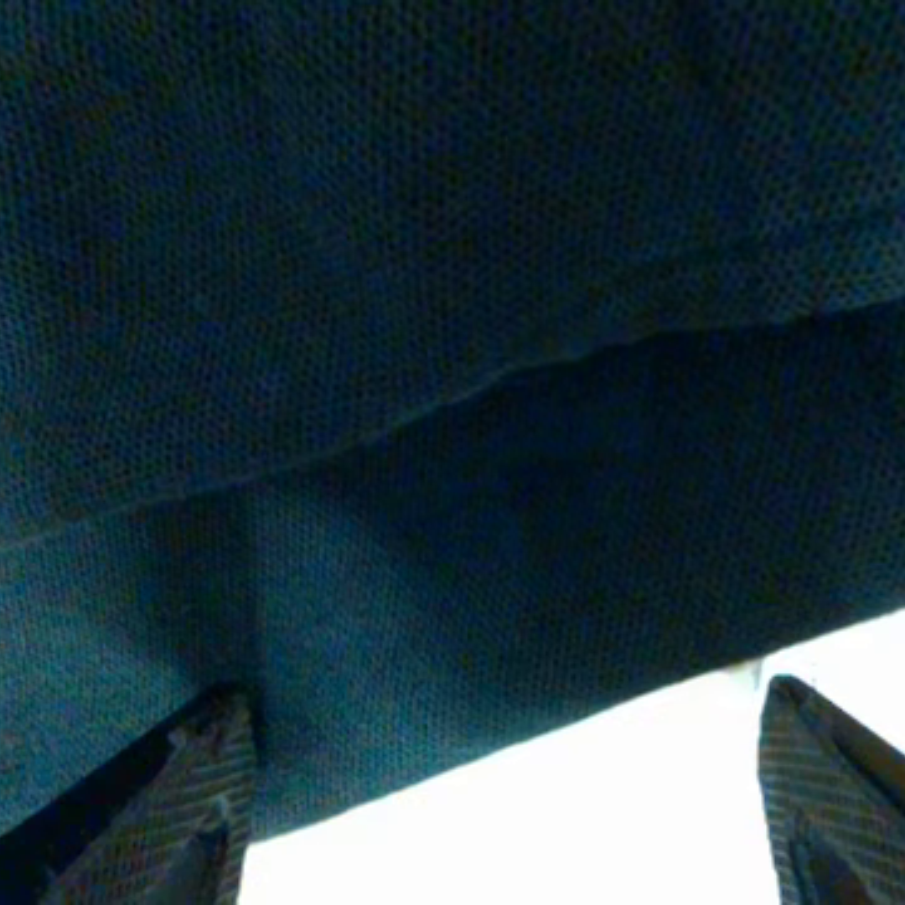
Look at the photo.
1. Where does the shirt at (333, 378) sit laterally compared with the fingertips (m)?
It comes to 0.016 meters left.
